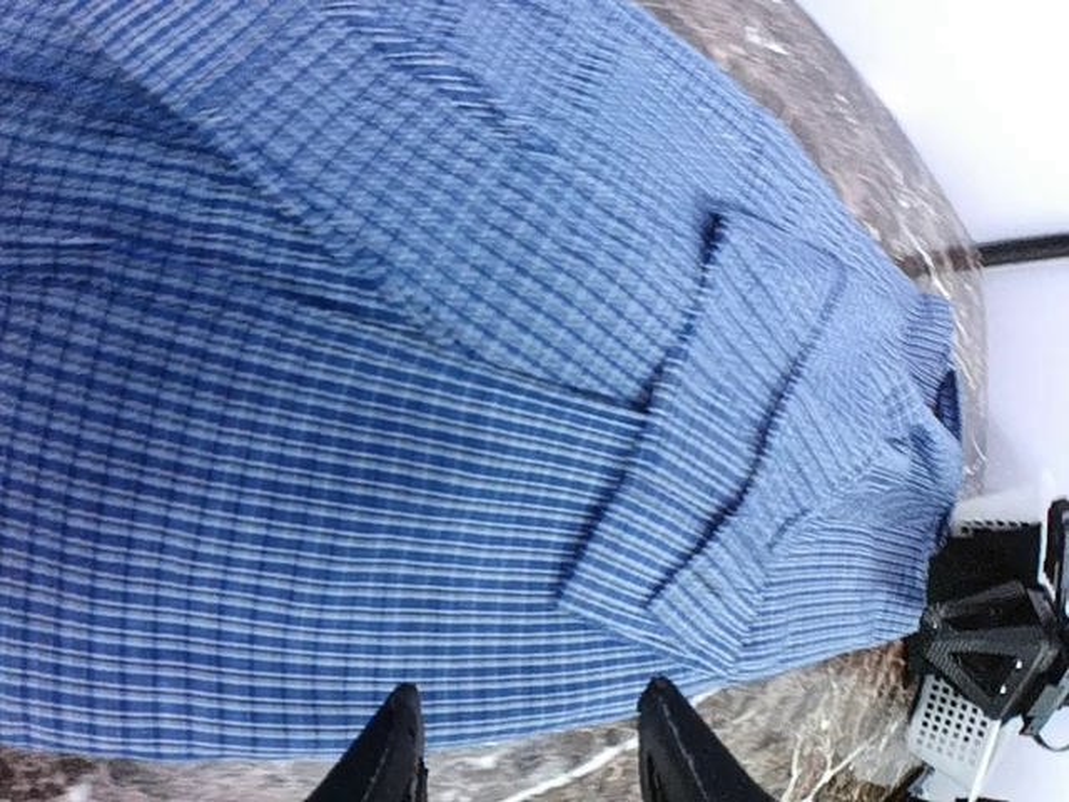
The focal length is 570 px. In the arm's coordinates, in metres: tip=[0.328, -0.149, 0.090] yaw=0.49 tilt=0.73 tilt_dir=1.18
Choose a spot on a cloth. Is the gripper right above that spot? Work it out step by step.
Cloth: pixel (455, 355)
Going straight down, the gripper lands at: (388, 604)
Offset right in the image ≈ 0.020 m
Offset up in the image ≈ 0.070 m
Image right, in the arm's axes = (cos(yaw), sin(yaw)) = (cos(0.49), sin(0.49)) = (0.882, 0.471)
Image up, in the arm's axes = (-sin(yaw), cos(yaw)) = (-0.471, 0.882)
Move = offset right × image right + offset up × image up = 0.020 × (0.882, 0.471) + 0.070 × (-0.471, 0.882) = (-0.015, 0.071) m
Goal = tip + move = (0.328, -0.149) + (-0.015, 0.071) = (0.313, -0.078) m
Length of the move = √((-0.015)² + 0.071²) = 0.073 m
Lined up (within 0.02 m)? 0.073 ≥ 0.02, so no
